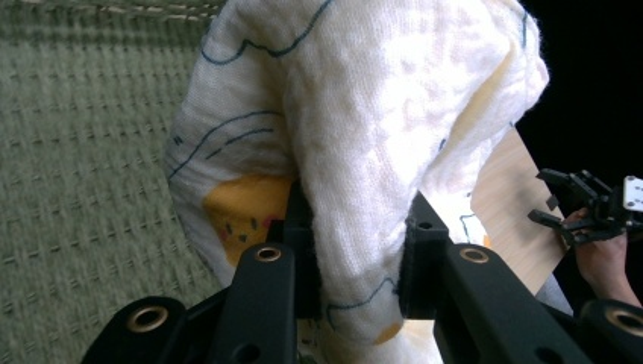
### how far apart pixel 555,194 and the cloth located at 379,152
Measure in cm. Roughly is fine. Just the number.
73

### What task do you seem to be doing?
I seem to be picking up or moving a cloth with my gripper.

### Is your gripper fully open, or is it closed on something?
It's closed on a bunched-up piece of white patterned fabric.

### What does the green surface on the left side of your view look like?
A woven, ribbed texture

